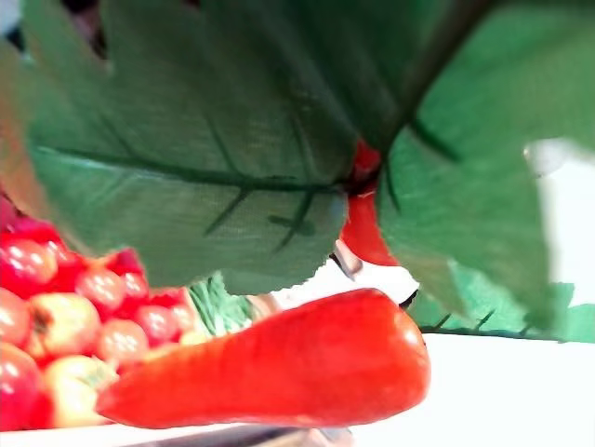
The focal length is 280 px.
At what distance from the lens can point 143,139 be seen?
0.07 metres

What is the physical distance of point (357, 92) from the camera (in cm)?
6.3

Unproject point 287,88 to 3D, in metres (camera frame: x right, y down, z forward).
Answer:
(-0.004, -0.033, 0.064)

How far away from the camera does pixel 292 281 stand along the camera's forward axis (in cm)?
11.1

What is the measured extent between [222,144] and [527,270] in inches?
3.39

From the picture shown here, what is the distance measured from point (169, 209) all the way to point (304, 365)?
2.76 inches

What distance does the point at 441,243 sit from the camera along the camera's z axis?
0.08 m

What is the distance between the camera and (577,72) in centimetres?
4.0

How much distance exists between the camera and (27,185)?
0.230 feet

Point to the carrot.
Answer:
(278,372)

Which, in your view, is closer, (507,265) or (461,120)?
(461,120)

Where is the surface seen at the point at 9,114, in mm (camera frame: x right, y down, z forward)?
(-64, -26, 59)

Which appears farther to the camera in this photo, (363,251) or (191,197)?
(363,251)

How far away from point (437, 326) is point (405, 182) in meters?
0.09

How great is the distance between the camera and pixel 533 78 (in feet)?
0.14

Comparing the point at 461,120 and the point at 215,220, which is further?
the point at 215,220

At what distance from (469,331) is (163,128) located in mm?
138

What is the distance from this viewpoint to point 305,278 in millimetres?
111
